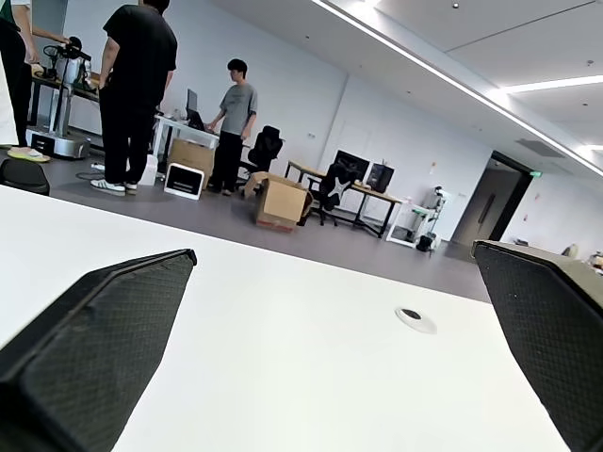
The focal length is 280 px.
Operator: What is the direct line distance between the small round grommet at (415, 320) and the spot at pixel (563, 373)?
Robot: Around 18.3 in, point to point.
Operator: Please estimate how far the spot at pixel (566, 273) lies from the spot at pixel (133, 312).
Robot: I get 3.8 in.
